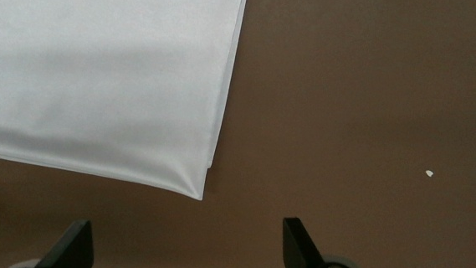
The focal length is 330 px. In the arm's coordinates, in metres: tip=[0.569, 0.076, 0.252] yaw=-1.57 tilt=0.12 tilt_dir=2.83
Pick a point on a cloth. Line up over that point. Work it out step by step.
Cloth: at (198, 191)
Where the gripper would land: (207, 107)
Gap right in the picture ≈ -0.012 m
Gap up in the picture ≈ -0.112 m
Picture right, in the arm's axes = (cos(yaw), sin(yaw)) = (cos(-1.57), sin(-1.57)) = (0.001, -1.000)
Picture up, in the arm's axes = (-sin(yaw), cos(yaw)) = (1.000, 0.001)
Move = gap right · picture right + gap up · picture up = -0.012 · (0.001, -1.000) + (-0.112) · (1.000, 0.001) = (-0.112, 0.012) m
New position = tip + move = (0.569, 0.076) + (-0.112, 0.012) = (0.457, 0.088) m
Length of the move = √((-0.112)² + 0.012²) = 0.113 m
Already lined up (within 0.02 m)? 0.113 ≥ 0.02, so no
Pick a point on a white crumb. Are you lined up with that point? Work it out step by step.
White crumb: at (428, 172)
Where the gripper would land: (207, 107)
Gap right in the picture ≈ 0.294 m
Gap up in the picture ≈ -0.092 m
Picture right, in the arm's axes = (cos(yaw), sin(yaw)) = (cos(-1.57), sin(-1.57)) = (0.001, -1.000)
Picture up, in the arm's axes = (-sin(yaw), cos(yaw)) = (1.000, 0.001)
Move = gap right · picture right + gap up · picture up = 0.294 · (0.001, -1.000) + (-0.092) · (1.000, 0.001) = (-0.092, -0.294) m
New position = tip + move = (0.569, 0.076) + (-0.092, -0.294) = (0.477, -0.218) m
Length of the move = √((-0.092)² + (-0.294)²) = 0.308 m
Lined up (within 0.02 m)? 0.308 ≥ 0.02, so no
